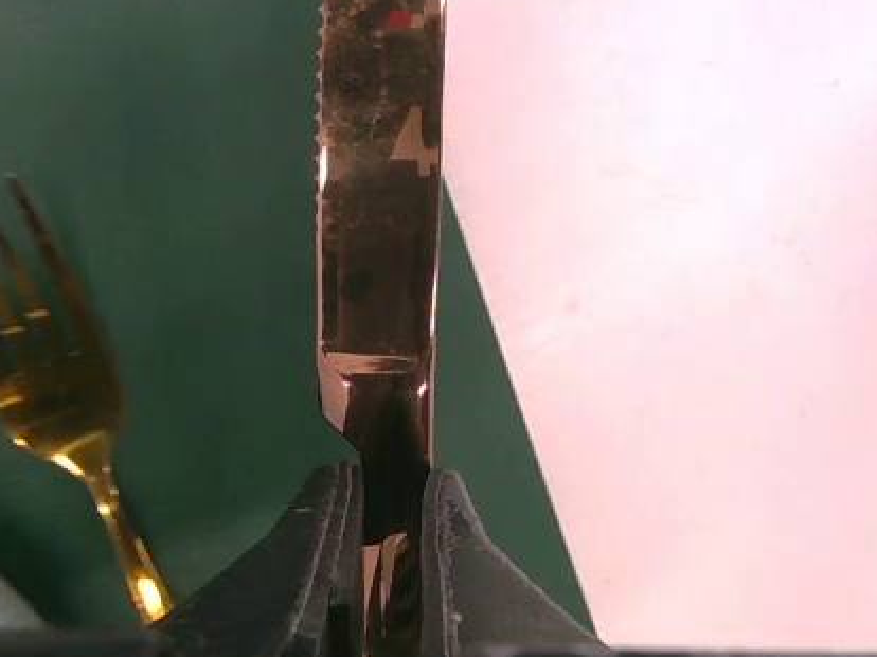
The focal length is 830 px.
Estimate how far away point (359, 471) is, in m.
0.133
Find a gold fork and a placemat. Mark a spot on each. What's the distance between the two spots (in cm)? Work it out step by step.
Gold fork: at (32, 333), depth ~ 15.7 cm
Placemat: at (64, 85), depth ~ 15.3 cm
Offset across the image ~ 4.6 cm
Depth offset = 15.7 - 15.3 = 0.4 cm
Straight-line distance = sqrt(offset across the image**2 + depth offset**2) = sqrt(4.6**2 + 0.4**2) = 4.6 cm
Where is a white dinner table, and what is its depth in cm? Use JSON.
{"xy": [765, 302], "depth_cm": 23.8}
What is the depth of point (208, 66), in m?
0.163
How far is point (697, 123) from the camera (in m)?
0.216
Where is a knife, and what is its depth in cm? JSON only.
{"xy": [378, 196], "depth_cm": 12.5}
